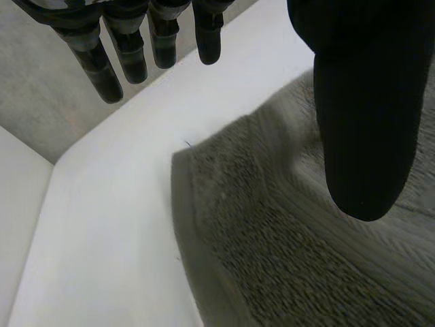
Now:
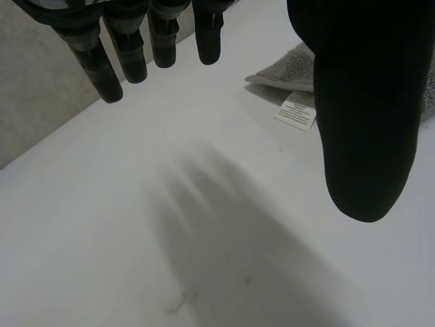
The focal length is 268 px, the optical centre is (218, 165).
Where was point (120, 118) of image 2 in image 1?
[196, 90]
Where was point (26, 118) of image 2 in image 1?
[88, 96]
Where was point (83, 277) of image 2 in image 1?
[179, 317]
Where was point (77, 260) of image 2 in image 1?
[165, 285]
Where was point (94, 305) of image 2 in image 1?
out of view
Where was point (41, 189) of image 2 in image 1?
[107, 177]
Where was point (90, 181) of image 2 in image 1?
[168, 169]
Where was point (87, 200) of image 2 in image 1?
[168, 194]
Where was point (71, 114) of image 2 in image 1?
[134, 91]
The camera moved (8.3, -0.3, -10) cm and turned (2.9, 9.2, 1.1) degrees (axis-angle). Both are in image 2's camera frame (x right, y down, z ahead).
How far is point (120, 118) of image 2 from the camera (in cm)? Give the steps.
In image 1: (196, 90)
Lens distortion: small
Corrected for the turn = (196, 90) rotated by (-2.9, -9.2, -1.1) degrees = (151, 104)
Disparity in x = 151 - 120 = 31 px
Pixels from centre = 151 - 218 = -67 px
Depth = (focal length · move right - pixels from centre · move ahead) / disparity = (268 · 8.3 - (-67) · (-10)) / 31 = (2224.4 - 670) / 31 = 1554.4 / 31 = 50.1 cm
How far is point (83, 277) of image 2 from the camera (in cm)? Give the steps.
In image 1: (179, 317)
Lens distortion: small
Corrected for the turn = (179, 317) rotated by (-2.9, -9.2, -1.1) degrees = (135, 343)
Disparity in y = 343 - 277 = 66 px
Pixels from centre = 343 - 165 = 178 px
Depth = (focal length · move down - pixels from centre · move ahead) / disparity = (268 · (-0.3) - 178 · (-10)) / 66 = (-80.4 - (-1780)) / 66 = 1699.6 / 66 = 25.8 cm
